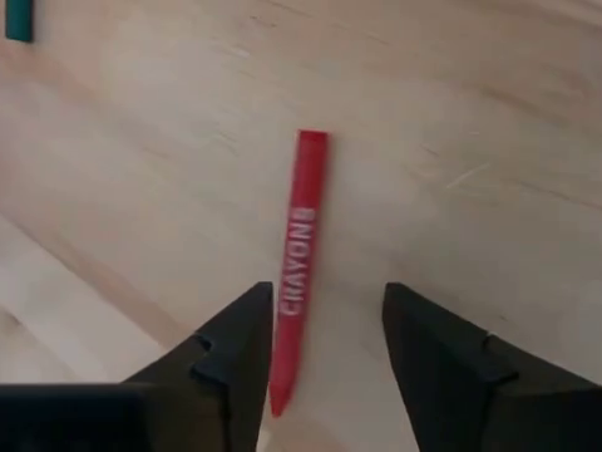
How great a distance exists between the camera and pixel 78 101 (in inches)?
4.54

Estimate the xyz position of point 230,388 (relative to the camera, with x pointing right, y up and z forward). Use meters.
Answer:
(-0.010, -0.024, 0.059)

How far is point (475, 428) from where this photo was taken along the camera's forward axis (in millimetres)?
64

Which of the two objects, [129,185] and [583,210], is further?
[129,185]

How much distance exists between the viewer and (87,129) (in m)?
0.116

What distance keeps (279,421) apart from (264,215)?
0.181 ft

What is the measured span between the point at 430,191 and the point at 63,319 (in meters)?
0.127

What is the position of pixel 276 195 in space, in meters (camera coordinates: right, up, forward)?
(-0.006, 0.007, 0.095)

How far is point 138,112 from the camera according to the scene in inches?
4.21

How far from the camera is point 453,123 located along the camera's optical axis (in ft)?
0.252

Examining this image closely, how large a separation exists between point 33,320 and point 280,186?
113 millimetres

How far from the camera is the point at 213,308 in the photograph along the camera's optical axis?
0.356ft

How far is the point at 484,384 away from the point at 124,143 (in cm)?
10.2

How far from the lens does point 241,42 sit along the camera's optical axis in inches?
3.60

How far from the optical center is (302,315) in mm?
98

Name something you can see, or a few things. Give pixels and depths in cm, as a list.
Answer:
- red crayon (297, 269): 9.4 cm

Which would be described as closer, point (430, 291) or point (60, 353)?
point (430, 291)

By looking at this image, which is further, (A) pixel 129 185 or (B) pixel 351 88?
(A) pixel 129 185
